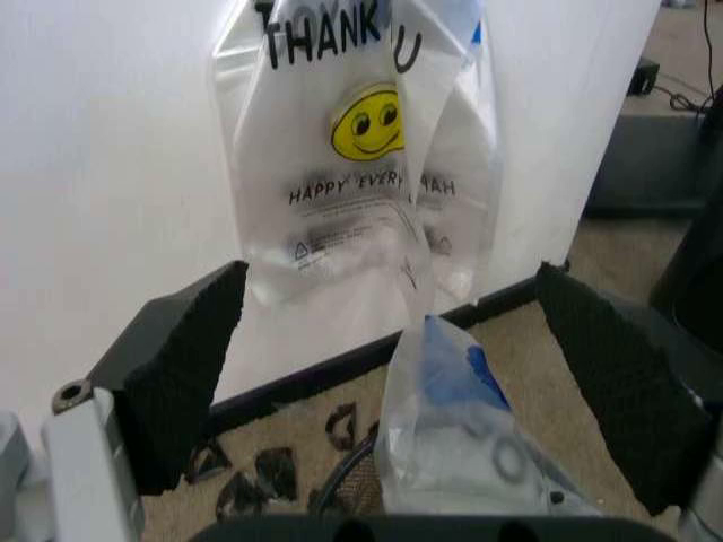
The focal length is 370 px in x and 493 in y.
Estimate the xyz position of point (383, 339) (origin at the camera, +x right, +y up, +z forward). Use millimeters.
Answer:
(41, -85, 647)

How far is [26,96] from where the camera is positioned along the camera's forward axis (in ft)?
0.98

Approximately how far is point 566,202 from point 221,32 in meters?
0.63

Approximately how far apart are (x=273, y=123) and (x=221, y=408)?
1.138 ft

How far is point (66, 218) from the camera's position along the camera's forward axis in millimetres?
352

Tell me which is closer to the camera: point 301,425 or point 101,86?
point 101,86

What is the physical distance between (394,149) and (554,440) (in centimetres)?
44.9

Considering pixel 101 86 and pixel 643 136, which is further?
pixel 643 136

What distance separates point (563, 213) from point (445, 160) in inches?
16.28

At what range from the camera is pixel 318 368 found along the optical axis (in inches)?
23.88

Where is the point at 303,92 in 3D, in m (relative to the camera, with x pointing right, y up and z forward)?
(-0.057, 0.138, 0.367)

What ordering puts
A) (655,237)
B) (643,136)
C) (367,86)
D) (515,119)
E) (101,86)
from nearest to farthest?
(101,86) < (367,86) < (515,119) < (655,237) < (643,136)

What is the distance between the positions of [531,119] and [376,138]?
10.84 inches

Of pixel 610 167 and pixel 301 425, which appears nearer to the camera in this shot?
pixel 301 425

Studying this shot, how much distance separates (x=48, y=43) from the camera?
0.951 ft

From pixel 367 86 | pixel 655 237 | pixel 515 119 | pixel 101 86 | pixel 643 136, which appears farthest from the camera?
pixel 643 136

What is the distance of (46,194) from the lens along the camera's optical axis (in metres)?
0.34

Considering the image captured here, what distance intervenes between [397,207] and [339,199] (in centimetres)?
7.7

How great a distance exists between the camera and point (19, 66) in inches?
11.39

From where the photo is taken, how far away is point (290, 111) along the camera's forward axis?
37.3cm

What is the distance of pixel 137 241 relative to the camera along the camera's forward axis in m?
0.39

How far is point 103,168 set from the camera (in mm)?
346

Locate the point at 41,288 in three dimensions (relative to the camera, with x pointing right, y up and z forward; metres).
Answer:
(-0.327, -0.010, 0.372)
